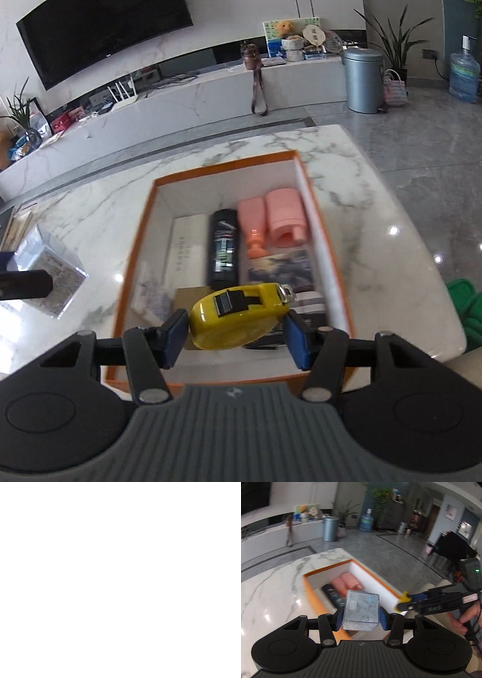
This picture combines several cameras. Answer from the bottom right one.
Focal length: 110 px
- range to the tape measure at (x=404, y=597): 23.0 cm
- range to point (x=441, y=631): 6.3 cm
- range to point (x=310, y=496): 117.5 cm
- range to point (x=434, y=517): 297.9 cm
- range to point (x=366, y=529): 216.7 cm
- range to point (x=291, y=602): 37.1 cm
